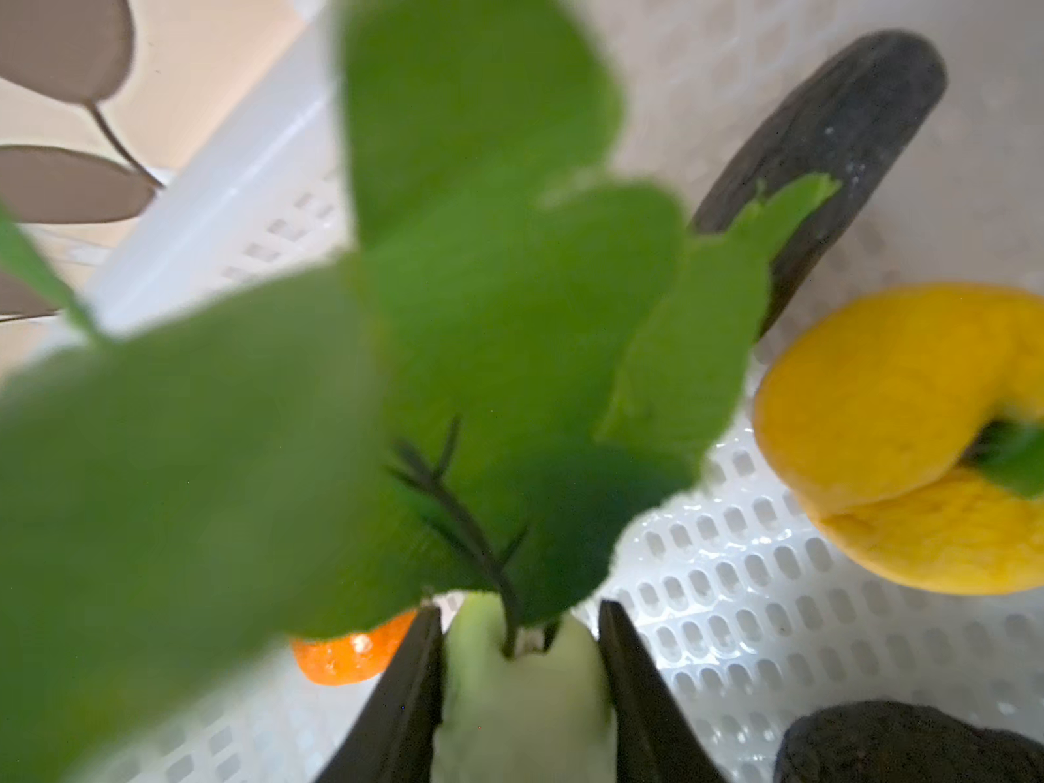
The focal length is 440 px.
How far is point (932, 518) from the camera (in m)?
0.084
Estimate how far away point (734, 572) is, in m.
0.148
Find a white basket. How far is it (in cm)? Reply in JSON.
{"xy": [774, 631], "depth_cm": 14.4}
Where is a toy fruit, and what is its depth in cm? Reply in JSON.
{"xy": [944, 409], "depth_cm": 8.1}
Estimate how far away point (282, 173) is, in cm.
10.3
